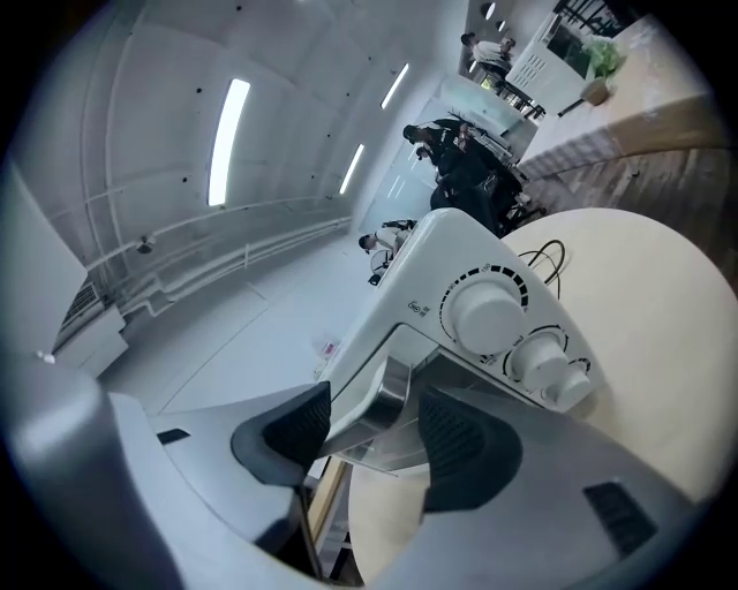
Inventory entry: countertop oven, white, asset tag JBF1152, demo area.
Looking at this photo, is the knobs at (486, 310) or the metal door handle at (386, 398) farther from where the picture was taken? the metal door handle
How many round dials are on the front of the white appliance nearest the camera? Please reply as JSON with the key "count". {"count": 3}
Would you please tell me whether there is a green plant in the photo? Yes, there is.
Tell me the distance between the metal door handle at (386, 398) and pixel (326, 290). roughly 11.2 feet
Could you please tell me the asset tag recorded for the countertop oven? The recorded asset tag is JBF1152.
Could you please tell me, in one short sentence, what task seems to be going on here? The gripper seems to be grasping the handle of a small white oven to open or close its door.
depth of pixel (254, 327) roughly 7.1 feet
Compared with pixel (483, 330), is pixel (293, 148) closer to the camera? no
